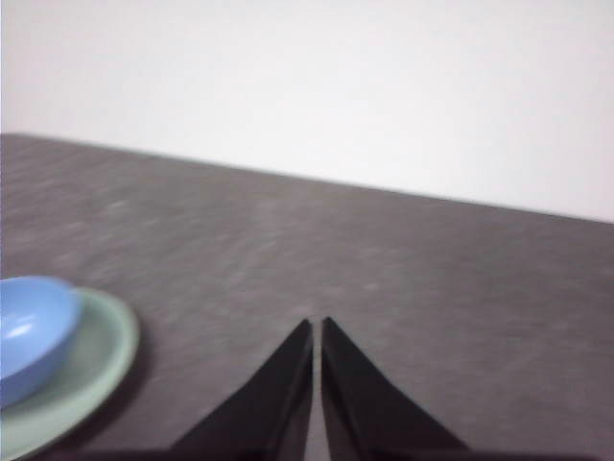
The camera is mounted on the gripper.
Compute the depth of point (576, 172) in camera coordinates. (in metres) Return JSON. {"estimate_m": 0.664}
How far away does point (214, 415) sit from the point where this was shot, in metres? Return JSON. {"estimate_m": 0.076}
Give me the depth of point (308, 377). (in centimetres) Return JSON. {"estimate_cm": 10.5}
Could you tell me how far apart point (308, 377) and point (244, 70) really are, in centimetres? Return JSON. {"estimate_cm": 68.6}
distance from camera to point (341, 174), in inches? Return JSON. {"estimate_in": 30.0}
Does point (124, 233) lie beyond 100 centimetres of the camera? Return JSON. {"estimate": false}
